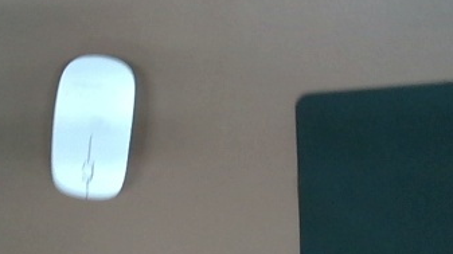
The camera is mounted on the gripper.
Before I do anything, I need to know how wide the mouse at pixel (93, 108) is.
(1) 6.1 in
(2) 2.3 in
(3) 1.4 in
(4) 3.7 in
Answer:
2
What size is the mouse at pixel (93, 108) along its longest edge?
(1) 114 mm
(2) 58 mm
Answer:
1
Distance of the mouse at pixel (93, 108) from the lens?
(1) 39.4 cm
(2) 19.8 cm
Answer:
1
